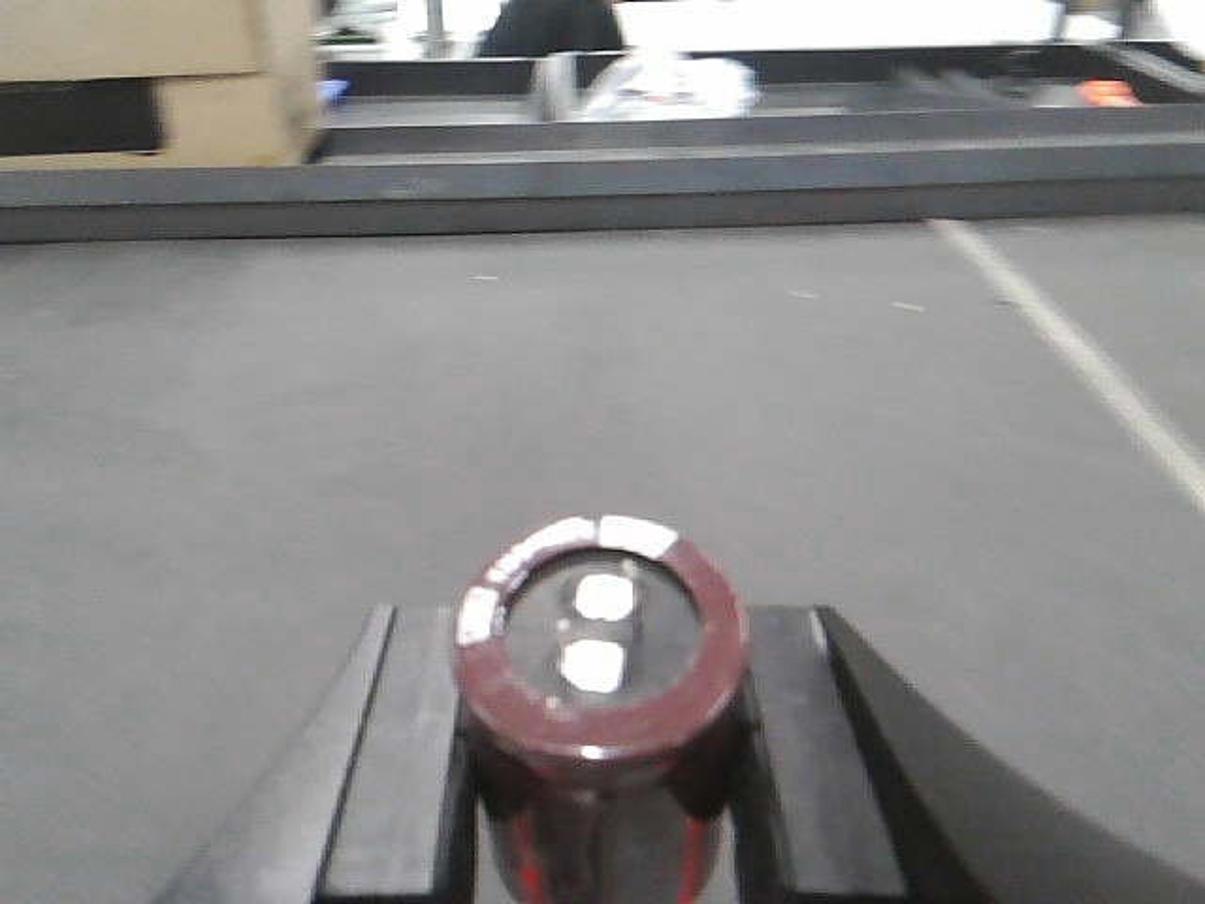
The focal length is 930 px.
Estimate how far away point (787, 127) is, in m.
1.15
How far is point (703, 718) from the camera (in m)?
0.09
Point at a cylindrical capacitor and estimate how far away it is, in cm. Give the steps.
Location: (599, 635)
Opposite edges: (465, 710), (737, 710)
Apparent span = 737 - 465 = 272 px
Physical span ≈ 2.6 cm
Depth = focal length × physical span / apparent span = 930 × 2.6 / 272 = 8.9 cm
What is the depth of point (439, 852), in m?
0.08
